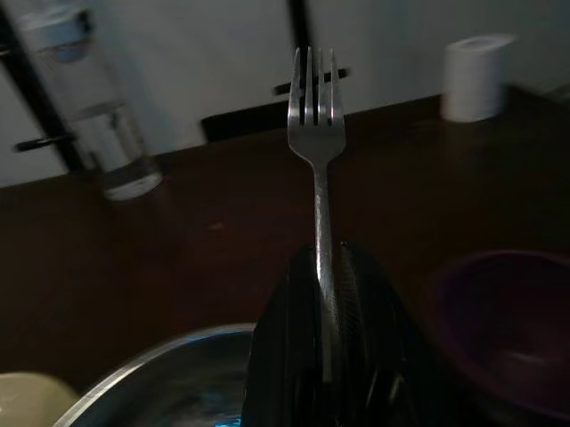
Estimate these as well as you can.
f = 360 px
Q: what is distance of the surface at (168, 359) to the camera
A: Estimated at 18.5 cm.
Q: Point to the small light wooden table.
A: This photo doesn't show any small light wooden table.
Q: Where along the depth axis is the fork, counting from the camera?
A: Somewhere near 12.5 cm.
